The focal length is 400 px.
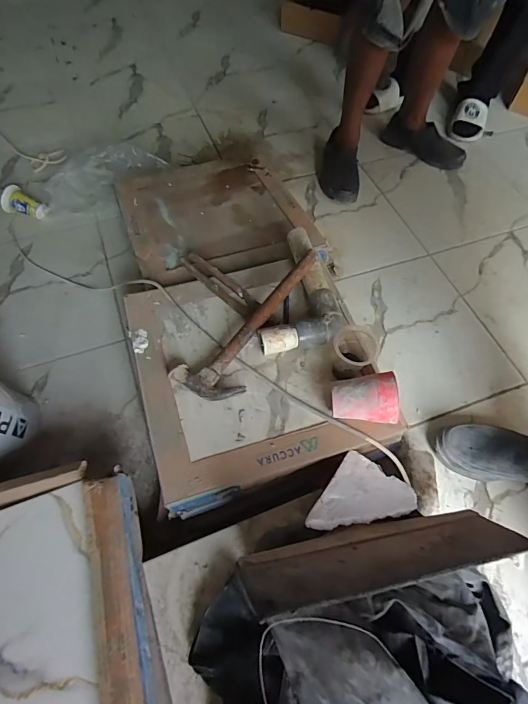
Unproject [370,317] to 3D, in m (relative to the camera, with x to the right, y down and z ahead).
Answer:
(0.253, -0.083, 0.959)

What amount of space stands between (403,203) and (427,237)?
0.146m

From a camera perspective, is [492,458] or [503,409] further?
[503,409]

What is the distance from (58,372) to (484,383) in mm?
934

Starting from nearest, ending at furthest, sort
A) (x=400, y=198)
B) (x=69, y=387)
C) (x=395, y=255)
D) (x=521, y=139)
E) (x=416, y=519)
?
(x=416, y=519), (x=69, y=387), (x=395, y=255), (x=400, y=198), (x=521, y=139)

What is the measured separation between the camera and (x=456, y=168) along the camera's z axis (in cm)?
124.3

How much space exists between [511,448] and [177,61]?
5.912ft

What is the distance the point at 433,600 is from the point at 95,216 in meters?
1.130

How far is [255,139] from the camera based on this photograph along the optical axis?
4.455 ft

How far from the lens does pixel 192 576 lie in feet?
1.904

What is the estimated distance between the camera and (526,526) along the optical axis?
741 mm

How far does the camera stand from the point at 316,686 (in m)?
0.462

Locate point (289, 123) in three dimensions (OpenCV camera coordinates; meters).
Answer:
(0.088, -0.778, 1.365)

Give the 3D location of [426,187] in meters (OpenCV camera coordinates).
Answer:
(0.489, -0.496, 1.211)

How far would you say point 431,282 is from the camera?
1029 millimetres

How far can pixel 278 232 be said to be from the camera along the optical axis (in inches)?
36.48

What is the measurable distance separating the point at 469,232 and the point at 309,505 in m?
0.915

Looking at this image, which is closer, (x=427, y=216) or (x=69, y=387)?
(x=69, y=387)

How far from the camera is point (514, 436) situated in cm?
77.3

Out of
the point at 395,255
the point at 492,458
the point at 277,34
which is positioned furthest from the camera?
the point at 277,34

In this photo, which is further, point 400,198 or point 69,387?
point 400,198

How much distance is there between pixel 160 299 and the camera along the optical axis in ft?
2.525

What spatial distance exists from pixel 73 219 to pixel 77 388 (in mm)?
527
